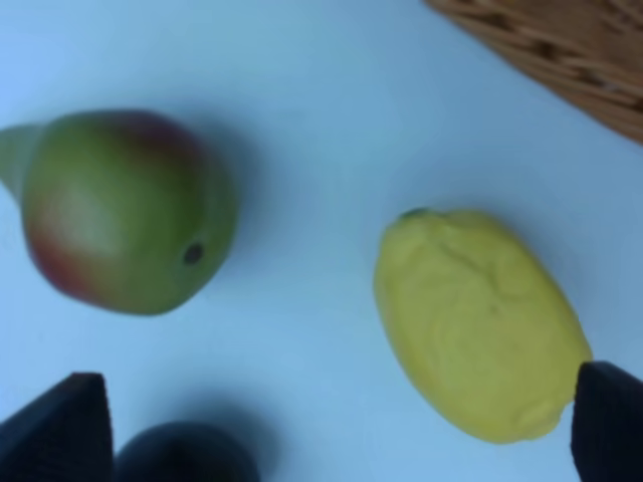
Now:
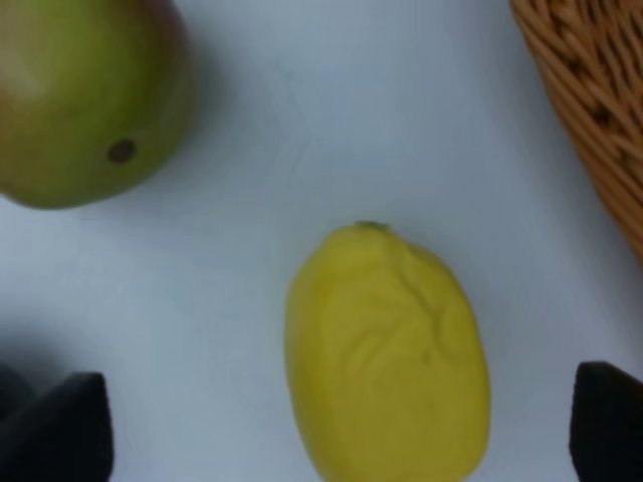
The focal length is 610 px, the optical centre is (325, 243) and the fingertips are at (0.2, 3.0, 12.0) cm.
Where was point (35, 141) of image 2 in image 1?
[122, 278]
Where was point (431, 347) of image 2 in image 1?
[494, 299]
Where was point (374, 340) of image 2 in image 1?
[444, 313]
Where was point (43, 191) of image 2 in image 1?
[148, 305]
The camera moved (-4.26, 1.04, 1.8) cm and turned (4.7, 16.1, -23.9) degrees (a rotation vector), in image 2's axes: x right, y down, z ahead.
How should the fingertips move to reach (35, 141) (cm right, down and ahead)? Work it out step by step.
In image 1: (122, 278)
Lens distortion: small
Corrected for the turn = (122, 278) rotated by (-4.7, -16.1, 23.9) degrees = (-97, 199)
Shift in x = -97 - 35 = -132 px
Pixels from centre = -97 - 325 = -422 px
Depth = (focal length × move right - pixels from centre × move ahead) / shift = (610 × (-4.26) - (-422) × 1.8) / (-132) = (-2598.6 - (-759.6)) / (-132) = -1839 / (-132) = 13.9 cm
Right of the camera = (x - centre x) × depth / focal length = (35 - 325) × 13.9 / 610 = -6.6 cm
Down from the camera = (y - centre y) × depth / focal length = (141 - 243) × 13.9 / 610 = -2.3 cm
From the fingertips = (right, down, depth) - fingertips = (-6.6, -2.3, 13.9) - (0.2, 3.0, 12.0) = (-6.8, -5.3, 1.9) cm
Would the fingertips close on that exact spot? no
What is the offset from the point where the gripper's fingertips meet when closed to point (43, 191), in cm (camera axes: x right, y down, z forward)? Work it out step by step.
In image 1: (148, 305)
Lens distortion: small
Corrected for the turn = (148, 305) rotated by (-4.7, -16.1, 23.9) degrees = (-81, 239)
Shift in x = -81 - 43 = -124 px
Pixels from centre = -81 - 325 = -406 px
Depth = (focal length × move right - pixels from centre × move ahead) / shift = (610 × (-4.26) - (-406) × 1.8) / (-124) = (-2598.6 - (-730.8)) / (-124) = -1867.8 / (-124) = 15.1 cm
Right of the camera = (x - centre x) × depth / focal length = (43 - 325) × 15.1 / 610 = -7.0 cm
Down from the camera = (y - centre y) × depth / focal length = (191 - 243) × 15.1 / 610 = -1.3 cm
From the fingertips = (right, down, depth) - fingertips = (-7.0, -1.3, 15.1) - (0.2, 3.0, 12.0) = (-7.2, -4.3, 3.1) cm
Would the fingertips close on that exact spot? no
